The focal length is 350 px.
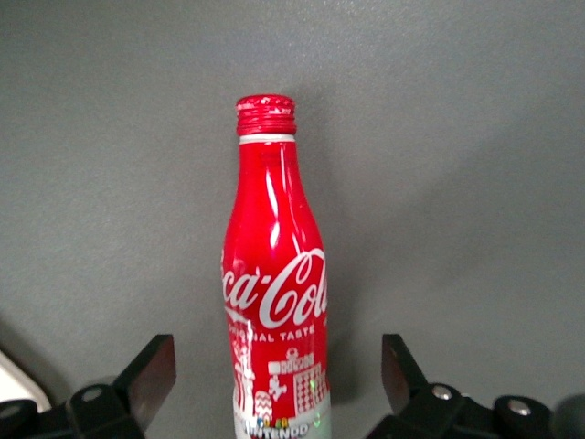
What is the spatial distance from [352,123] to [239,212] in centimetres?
8.2

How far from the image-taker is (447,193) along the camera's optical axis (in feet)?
0.649

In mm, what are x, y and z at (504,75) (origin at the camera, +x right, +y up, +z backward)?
(113, 79, -189)

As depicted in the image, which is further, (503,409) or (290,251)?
(290,251)

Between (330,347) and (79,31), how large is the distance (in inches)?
8.80

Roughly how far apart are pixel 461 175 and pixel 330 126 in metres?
0.078

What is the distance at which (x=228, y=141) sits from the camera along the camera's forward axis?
0.634 ft

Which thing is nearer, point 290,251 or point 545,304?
point 290,251

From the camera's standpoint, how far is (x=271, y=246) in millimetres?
148

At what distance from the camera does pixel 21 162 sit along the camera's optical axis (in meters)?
0.194

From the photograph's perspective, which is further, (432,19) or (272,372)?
(432,19)

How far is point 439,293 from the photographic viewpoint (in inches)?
8.09

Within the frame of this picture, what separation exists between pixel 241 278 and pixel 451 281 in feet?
0.415

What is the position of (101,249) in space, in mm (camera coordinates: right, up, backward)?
(-112, -17, -201)

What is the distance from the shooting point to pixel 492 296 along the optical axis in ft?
0.676

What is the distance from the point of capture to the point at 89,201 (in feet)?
0.647

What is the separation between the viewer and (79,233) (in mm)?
200

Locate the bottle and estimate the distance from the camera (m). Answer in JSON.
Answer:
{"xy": [275, 275], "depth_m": 0.146}
